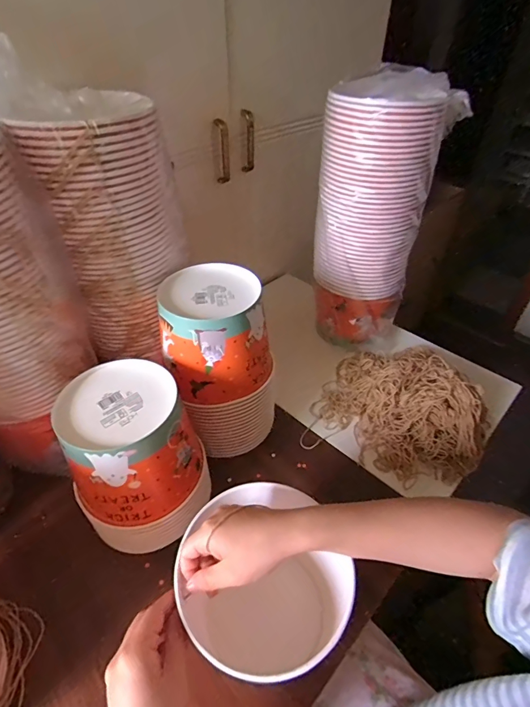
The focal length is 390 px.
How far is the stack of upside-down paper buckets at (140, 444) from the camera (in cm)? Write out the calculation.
Edge pixels: (103, 363), (164, 548)
True size ≈ 24.0 cm
Size in pixels = √((164 - 103)² + (548 - 363)²) = 195 px
Distance from the camera = focal length · true size / size in pixels = 390 · 24.0 / 195 = 48.0 cm
